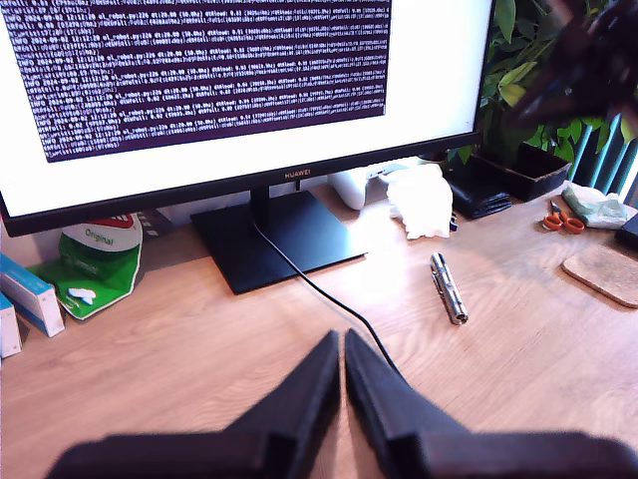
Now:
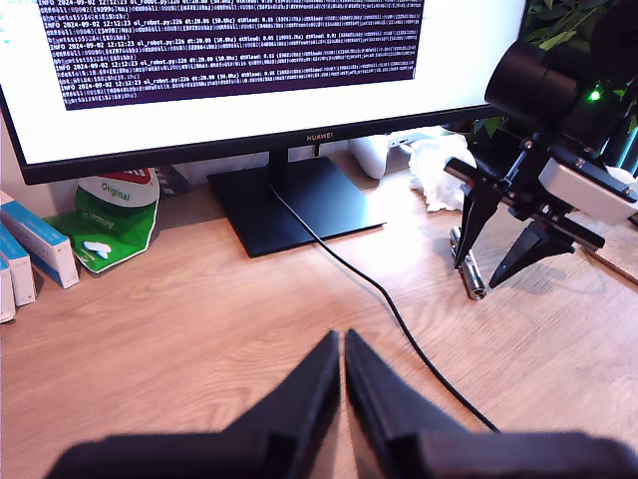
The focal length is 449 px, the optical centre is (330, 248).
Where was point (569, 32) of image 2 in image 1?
[531, 62]
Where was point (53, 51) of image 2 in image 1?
[33, 108]
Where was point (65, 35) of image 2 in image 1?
[45, 92]
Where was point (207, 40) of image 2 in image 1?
[184, 89]
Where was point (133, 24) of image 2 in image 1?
[110, 78]
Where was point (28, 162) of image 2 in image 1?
[11, 215]
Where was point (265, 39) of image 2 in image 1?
[239, 86]
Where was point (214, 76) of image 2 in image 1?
[192, 123]
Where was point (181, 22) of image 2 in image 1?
[158, 74]
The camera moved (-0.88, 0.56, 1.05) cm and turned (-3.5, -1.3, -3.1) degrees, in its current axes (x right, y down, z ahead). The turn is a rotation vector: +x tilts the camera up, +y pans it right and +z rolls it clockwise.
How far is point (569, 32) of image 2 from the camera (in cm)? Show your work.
Match in image 1: (531, 62)
Lens distortion: small
Corrected for the turn = (531, 62) rotated by (3.5, 1.3, 3.1) degrees = (560, 39)
Shift in x = 560 - 569 = -9 px, too small to triangulate
Depth by eye ≈ 61.1 cm
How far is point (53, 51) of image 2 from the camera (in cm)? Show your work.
Match in image 1: (33, 108)
Lens distortion: small
Corrected for the turn = (33, 108) rotated by (3.5, 1.3, 3.1) degrees = (50, 64)
Shift in y = 64 - 51 = 13 px
Pixels from centre = 64 - 248 = -184 px
Depth = (focal length * move down - pixels from centre * move ahead) / shift = (449 * 0.56 - (-184) * 1.05) / 13 = (251.44 - (-193.2)) / 13 = 444.64 / 13 = 34.2 cm
